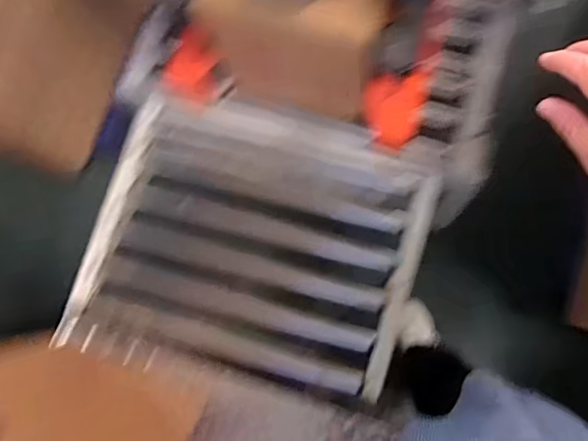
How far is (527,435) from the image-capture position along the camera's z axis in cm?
61.8

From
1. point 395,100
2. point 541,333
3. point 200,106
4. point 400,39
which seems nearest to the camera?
point 400,39

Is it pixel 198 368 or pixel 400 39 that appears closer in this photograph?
pixel 400 39

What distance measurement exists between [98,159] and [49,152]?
0.128 m

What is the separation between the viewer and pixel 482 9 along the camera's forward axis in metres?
0.899

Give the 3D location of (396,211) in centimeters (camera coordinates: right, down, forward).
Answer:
(19.7, -1.7, 94.7)

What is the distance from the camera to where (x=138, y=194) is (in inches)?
41.19

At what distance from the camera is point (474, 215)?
139.6cm

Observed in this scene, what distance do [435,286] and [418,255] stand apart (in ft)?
1.935

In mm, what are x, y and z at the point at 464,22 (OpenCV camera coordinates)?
(317, -368, 912)

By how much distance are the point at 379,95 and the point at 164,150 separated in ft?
1.478

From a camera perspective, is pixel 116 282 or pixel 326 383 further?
pixel 116 282

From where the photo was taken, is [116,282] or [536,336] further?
[536,336]

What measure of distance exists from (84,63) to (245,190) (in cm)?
54.5

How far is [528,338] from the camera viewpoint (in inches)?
52.88

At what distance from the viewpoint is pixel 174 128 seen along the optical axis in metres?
1.045

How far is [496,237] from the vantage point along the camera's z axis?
137.0 cm

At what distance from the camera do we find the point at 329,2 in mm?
720

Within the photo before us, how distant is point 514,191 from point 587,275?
29.6cm

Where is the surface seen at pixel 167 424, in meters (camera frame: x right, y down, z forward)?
(-0.219, 0.356, 0.897)

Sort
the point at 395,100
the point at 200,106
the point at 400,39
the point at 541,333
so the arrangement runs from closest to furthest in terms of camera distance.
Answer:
1. the point at 400,39
2. the point at 395,100
3. the point at 200,106
4. the point at 541,333

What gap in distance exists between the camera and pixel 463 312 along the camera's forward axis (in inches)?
55.89

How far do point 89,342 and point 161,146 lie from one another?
39.7cm
